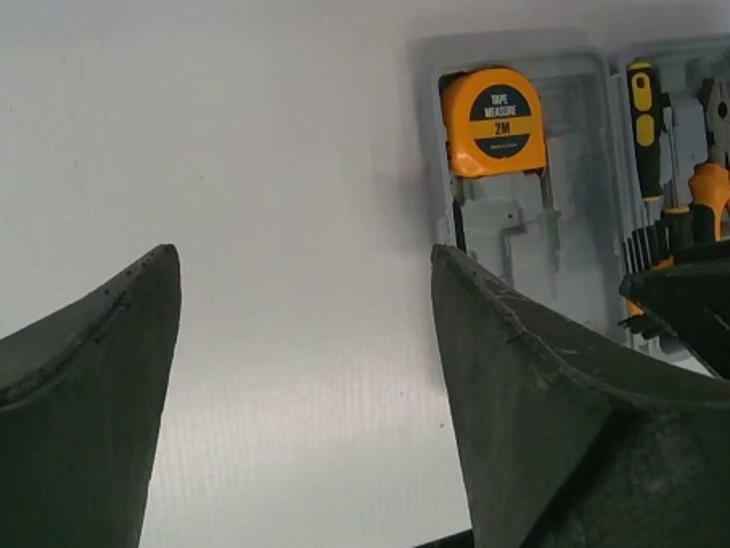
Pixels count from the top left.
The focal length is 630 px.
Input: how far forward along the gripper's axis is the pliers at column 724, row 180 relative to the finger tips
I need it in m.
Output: 0.172 metres
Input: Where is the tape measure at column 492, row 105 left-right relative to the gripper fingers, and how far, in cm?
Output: Right: 10.0 centimetres
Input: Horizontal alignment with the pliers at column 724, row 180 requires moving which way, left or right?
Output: Right
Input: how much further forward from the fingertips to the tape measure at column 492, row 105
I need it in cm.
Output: 16.8 centimetres
